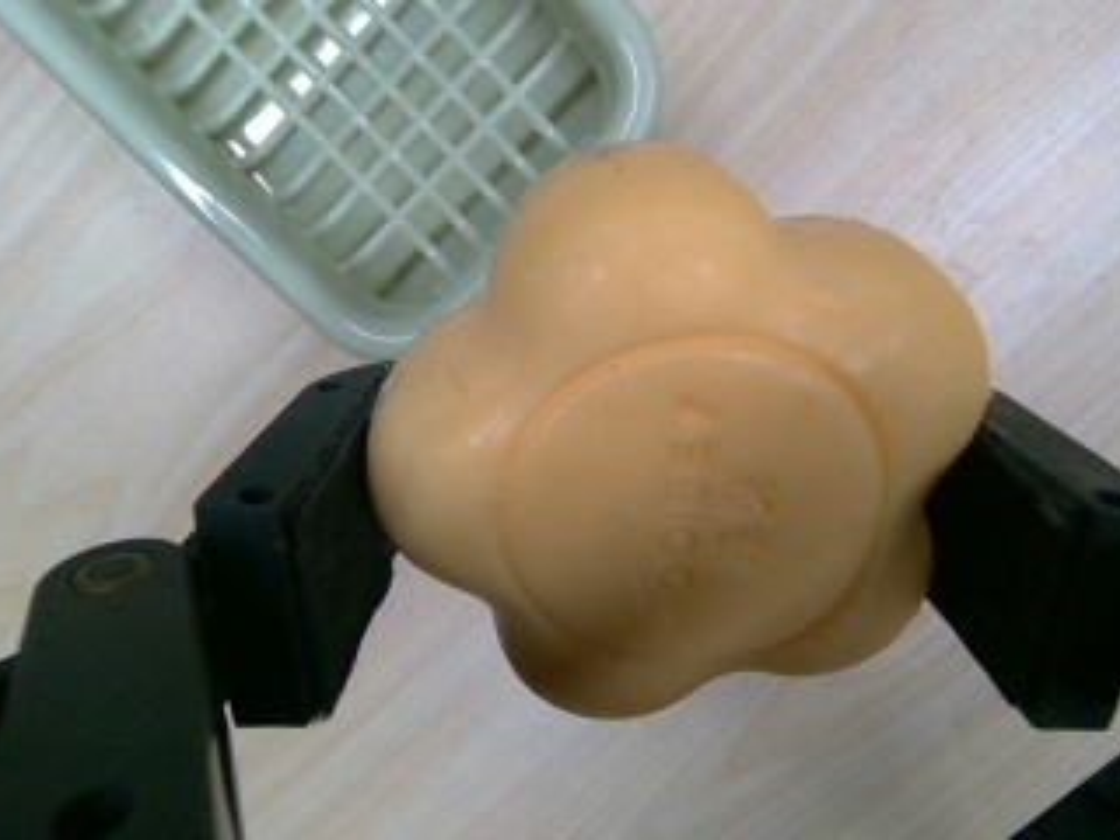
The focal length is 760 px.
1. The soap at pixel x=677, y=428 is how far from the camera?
The depth is 7.2 cm.
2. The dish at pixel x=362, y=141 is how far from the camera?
The depth is 16.9 cm.
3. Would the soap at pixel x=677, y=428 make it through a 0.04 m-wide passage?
no
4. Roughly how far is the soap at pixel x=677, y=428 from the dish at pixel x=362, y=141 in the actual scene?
Just about 13.0 cm.
